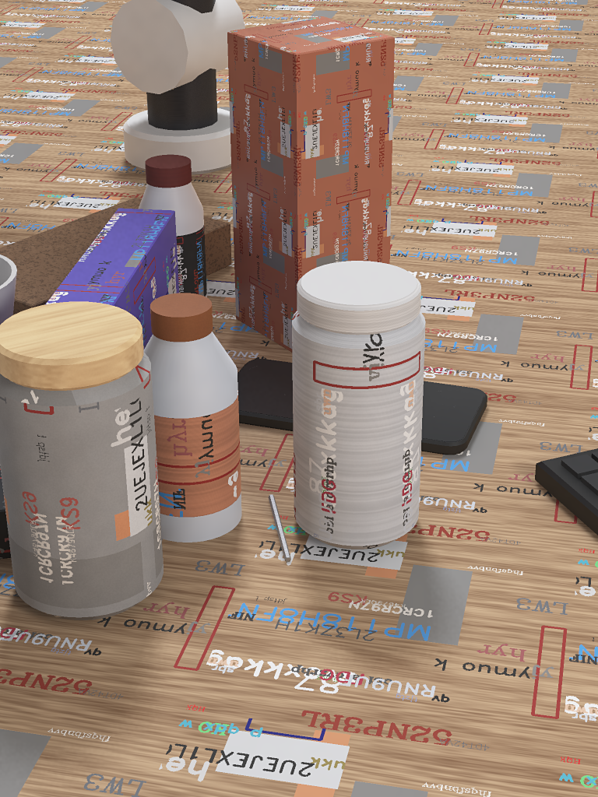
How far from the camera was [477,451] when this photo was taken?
2.635ft

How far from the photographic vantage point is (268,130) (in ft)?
2.87

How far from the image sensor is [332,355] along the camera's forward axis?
66.2cm

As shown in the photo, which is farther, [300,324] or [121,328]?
[300,324]

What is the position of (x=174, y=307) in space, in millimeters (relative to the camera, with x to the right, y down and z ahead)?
(-60, -44, 689)

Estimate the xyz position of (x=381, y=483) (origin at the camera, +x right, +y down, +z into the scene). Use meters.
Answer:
(0.040, 0.041, 0.692)

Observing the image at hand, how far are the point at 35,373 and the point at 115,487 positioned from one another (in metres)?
0.07

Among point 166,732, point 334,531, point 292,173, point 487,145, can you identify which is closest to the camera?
point 166,732

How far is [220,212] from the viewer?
116.3 centimetres

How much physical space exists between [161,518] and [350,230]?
26.7 centimetres

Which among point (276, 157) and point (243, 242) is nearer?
point (276, 157)

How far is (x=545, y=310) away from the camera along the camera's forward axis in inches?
38.59

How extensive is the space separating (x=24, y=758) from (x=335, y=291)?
251 millimetres

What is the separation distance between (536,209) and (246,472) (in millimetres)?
481

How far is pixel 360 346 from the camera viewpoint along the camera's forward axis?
2.159 ft

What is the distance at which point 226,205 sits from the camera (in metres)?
1.18

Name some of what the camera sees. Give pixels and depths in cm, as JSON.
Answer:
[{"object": "bottle", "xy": [194, 421], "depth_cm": 69.1}]

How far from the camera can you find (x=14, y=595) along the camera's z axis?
68.1cm
